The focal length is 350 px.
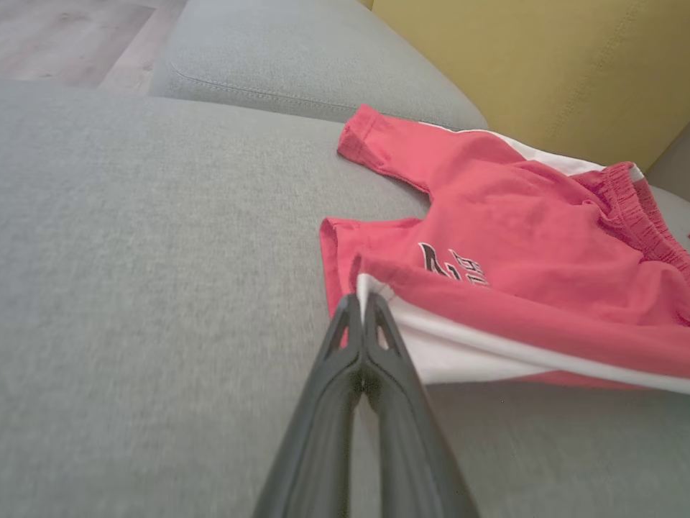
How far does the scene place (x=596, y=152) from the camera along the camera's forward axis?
1.957ft

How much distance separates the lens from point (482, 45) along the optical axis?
0.723 meters

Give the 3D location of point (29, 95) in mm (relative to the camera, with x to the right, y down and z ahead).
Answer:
(-238, -124, 268)

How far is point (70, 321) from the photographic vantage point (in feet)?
0.454

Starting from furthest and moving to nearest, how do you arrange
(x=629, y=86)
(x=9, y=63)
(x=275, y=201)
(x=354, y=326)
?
(x=9, y=63) > (x=629, y=86) > (x=275, y=201) > (x=354, y=326)

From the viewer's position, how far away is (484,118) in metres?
0.655

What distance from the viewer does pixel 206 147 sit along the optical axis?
0.255 meters

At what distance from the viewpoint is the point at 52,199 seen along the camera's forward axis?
183 mm

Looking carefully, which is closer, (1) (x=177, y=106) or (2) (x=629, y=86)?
(1) (x=177, y=106)

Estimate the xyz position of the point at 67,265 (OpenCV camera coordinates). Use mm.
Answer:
(-122, 3, 156)

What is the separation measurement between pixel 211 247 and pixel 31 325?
0.077m

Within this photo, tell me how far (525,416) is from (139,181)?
0.241m

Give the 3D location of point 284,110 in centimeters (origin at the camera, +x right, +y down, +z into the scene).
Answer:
(-8.3, -20.6, 49.8)

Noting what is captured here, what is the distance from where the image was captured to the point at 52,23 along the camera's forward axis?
4.586ft

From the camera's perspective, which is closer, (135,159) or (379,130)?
(135,159)

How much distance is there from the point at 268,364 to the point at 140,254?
0.083m

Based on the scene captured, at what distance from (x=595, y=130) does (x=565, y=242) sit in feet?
1.543

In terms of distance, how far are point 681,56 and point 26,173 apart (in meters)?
0.795

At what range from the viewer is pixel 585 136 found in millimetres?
573

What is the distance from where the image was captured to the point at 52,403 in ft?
0.383

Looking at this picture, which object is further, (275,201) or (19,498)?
(275,201)

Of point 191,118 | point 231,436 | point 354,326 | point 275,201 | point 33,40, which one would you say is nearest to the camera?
point 354,326

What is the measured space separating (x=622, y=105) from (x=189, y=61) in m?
0.658
